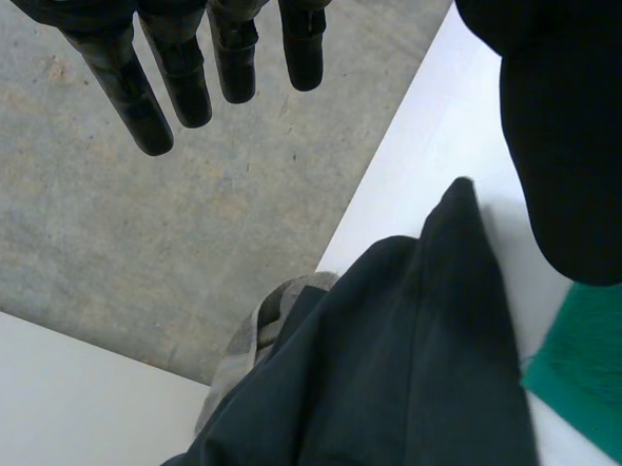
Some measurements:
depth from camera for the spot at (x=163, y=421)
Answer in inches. 20.2
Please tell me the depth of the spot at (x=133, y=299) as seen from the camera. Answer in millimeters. 581
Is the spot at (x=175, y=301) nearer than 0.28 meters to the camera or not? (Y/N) N
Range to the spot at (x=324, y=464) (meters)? 0.228
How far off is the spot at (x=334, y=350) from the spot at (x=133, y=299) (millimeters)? 406
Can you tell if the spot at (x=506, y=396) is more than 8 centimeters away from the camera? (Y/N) Y
